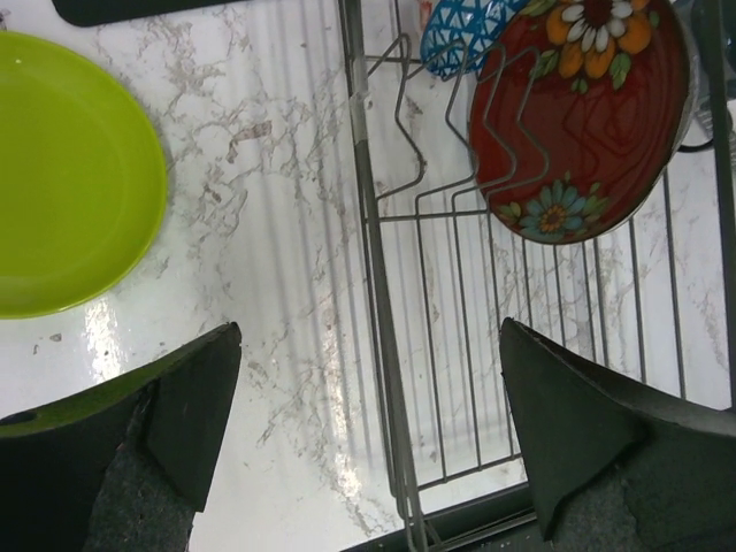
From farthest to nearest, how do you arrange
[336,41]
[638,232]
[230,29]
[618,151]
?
[638,232], [336,41], [230,29], [618,151]

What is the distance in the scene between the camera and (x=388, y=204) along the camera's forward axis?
13.00 inches

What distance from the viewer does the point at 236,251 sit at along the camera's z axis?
0.293 m

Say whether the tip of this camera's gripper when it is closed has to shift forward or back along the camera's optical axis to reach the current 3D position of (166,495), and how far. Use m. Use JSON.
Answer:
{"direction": "back", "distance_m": 0.053}

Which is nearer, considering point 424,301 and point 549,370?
point 549,370

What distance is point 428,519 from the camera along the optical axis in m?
0.347

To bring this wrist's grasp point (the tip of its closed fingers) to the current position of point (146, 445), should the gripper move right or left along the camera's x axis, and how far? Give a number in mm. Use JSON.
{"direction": "left", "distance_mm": 43}

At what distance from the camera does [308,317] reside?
1.018 ft

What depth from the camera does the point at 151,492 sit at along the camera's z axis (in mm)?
91

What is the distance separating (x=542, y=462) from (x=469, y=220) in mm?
262

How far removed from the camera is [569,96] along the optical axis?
26.6 centimetres

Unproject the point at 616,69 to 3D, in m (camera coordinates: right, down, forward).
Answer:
(0.131, -0.113, 0.242)

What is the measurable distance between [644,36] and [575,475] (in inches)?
9.18

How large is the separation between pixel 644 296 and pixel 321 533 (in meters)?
0.354

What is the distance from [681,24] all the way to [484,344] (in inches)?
9.29

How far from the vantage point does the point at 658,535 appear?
0.070m

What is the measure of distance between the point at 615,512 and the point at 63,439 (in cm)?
9.1

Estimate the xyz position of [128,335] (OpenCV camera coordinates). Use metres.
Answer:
(-0.149, 0.035, 0.270)

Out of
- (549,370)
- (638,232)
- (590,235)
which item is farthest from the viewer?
(638,232)

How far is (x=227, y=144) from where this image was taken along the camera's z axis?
11.42 inches

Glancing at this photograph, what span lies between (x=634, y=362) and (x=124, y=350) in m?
0.425

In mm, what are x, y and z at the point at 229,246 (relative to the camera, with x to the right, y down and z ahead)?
(-94, -20, 291)

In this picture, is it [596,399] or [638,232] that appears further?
[638,232]

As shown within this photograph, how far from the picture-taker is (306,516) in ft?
1.020

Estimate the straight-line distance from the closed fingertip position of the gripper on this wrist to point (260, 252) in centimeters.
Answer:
17.0

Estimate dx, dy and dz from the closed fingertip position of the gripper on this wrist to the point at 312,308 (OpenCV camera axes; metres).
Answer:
(-0.041, 0.003, 0.162)

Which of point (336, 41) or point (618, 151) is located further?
point (336, 41)
